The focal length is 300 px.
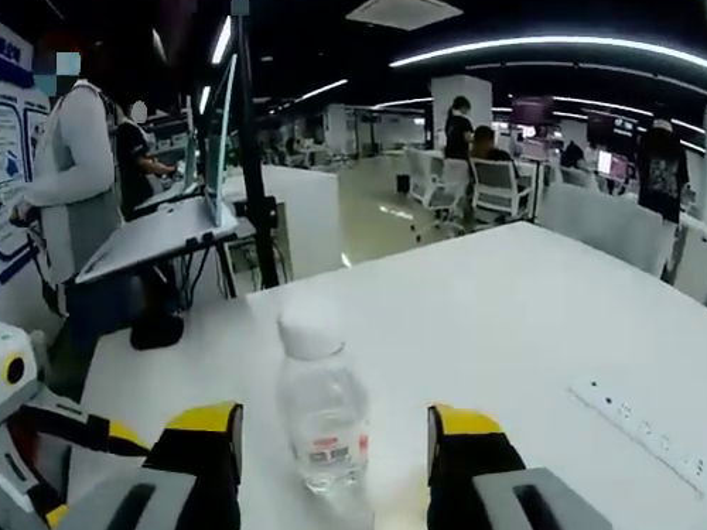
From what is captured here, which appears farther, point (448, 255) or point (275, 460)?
point (448, 255)

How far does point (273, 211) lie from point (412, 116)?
5.392 m

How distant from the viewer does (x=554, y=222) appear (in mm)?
820

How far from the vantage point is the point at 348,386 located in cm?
15.0

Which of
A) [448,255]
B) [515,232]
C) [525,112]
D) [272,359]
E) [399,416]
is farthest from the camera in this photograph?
[525,112]

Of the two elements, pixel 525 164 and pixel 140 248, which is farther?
pixel 525 164

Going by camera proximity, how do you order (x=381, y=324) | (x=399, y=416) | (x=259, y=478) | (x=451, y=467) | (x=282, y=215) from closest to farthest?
(x=451, y=467)
(x=259, y=478)
(x=399, y=416)
(x=381, y=324)
(x=282, y=215)

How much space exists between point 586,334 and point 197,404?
21.80 inches

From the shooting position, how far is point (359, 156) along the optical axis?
16.941 ft

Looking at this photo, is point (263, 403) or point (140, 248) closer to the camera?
point (263, 403)

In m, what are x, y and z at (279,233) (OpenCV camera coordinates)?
(-0.513, -0.219, 2.022)

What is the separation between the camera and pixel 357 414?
0.152 metres

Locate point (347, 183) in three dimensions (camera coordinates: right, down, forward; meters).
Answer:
(-0.098, -1.423, 5.042)

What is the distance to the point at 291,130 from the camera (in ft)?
15.923

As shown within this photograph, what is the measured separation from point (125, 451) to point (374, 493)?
0.746 ft

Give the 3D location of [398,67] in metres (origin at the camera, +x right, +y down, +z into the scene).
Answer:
(0.872, -3.614, 4.538)

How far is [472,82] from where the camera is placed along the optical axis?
4.480 meters

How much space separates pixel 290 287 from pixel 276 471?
35.6 cm

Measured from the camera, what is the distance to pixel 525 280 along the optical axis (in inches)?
20.62

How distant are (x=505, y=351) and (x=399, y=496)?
0.790 feet

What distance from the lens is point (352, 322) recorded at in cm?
42.9

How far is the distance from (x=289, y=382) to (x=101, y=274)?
0.356m

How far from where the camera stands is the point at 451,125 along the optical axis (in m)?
2.924
